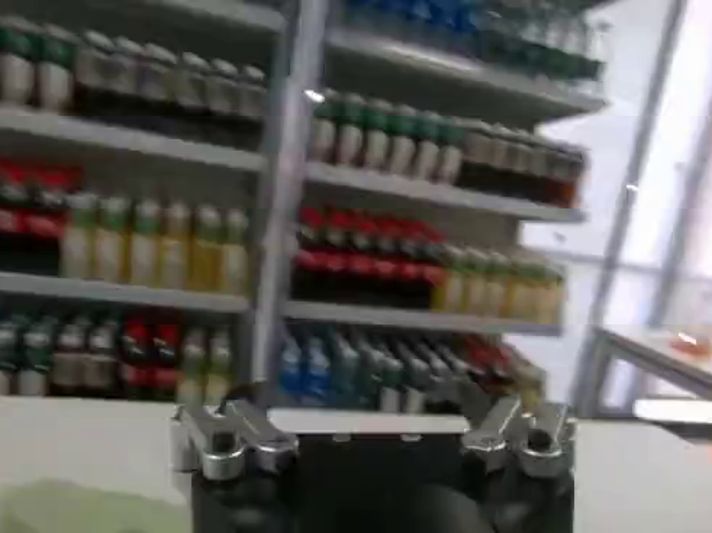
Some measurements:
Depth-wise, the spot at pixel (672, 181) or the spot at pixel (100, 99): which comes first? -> The spot at pixel (100, 99)
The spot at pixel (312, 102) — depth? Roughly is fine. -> 1.10 m
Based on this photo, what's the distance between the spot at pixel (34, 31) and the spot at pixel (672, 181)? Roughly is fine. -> 2.59 m
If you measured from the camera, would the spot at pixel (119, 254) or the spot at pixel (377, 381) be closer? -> The spot at pixel (119, 254)
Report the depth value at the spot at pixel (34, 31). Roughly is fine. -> 1.01 m
